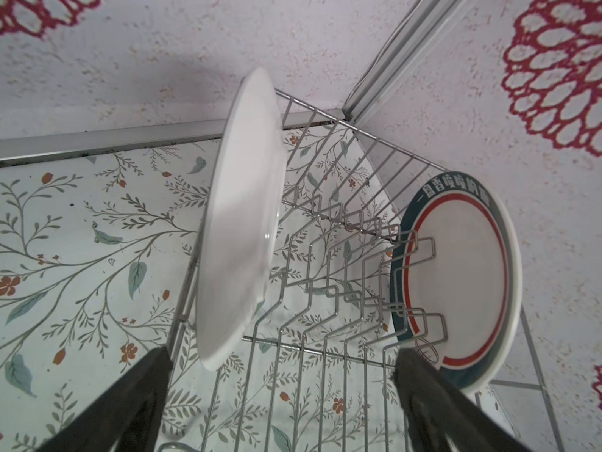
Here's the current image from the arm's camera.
Query: How far does the teal-rimmed round plate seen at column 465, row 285 sit from the gripper fingertips?
Result: 20.6 centimeters
Query: Along the approach axis only, how far from the fingertips to the dish rack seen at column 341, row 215?
Result: 26.6 centimeters
Query: how far left-right is the dish rack relative to the hand
Result: 8.5 centimeters right
